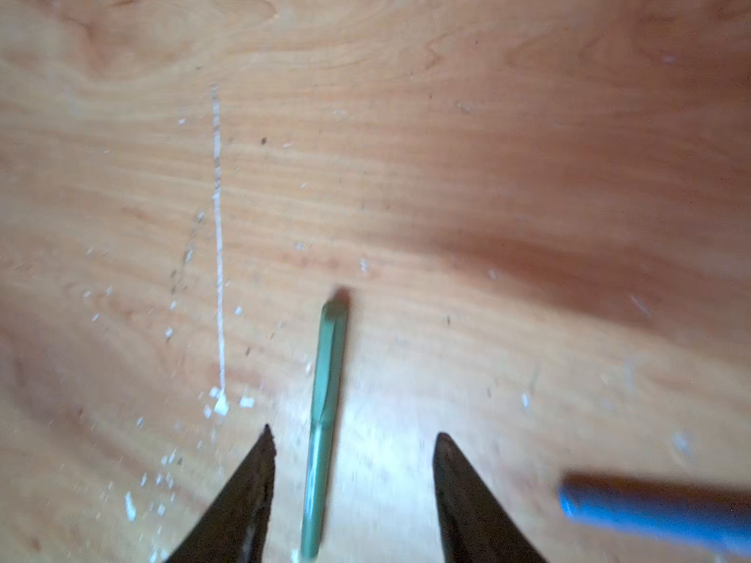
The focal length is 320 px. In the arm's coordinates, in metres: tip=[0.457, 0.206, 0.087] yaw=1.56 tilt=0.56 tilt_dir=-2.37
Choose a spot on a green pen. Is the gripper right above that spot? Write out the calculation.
Green pen: pixel (334, 318)
Going straight down, the gripper lands at: (405, 369)
Error right in the picture ≈ -0.032 m
Error up in the picture ≈ 0.024 m
Picture right, in the arm's axes = (cos(yaw), sin(yaw)) = (cos(1.56), sin(1.56)) = (0.011, 1.000)
Picture up, in the arm's axes = (-sin(yaw), cos(yaw)) = (-1.000, 0.011)
Move = error right × picture right + error up × picture up = -0.032 × (0.011, 1.000) + 0.024 × (-1.000, 0.011) = (-0.024, -0.032) m
Goal = tip + move = (0.457, 0.206) + (-0.024, -0.032) = (0.433, 0.174) m
Distance to move = √((-0.024)² + (-0.032)²) = 0.040 m
Lined up (within 0.02 m)? 0.040 ≥ 0.02, so no
